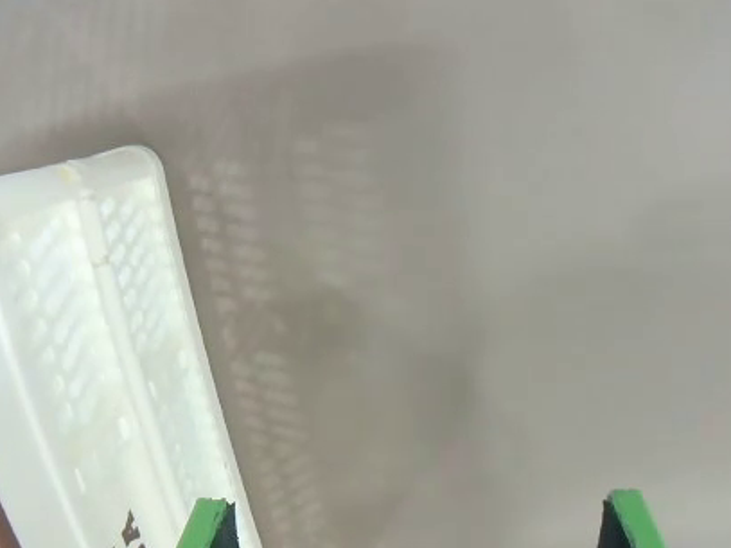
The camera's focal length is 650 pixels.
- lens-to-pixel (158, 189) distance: 0.326 m.
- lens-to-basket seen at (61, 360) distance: 0.220 m.
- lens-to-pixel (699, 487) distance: 0.356 m.
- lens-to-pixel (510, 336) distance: 0.342 m.
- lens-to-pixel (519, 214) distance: 0.327 m.
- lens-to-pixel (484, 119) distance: 0.316 m.
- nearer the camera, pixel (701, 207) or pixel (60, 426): Pixel (60, 426).
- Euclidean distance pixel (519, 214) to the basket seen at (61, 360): 0.226 m.
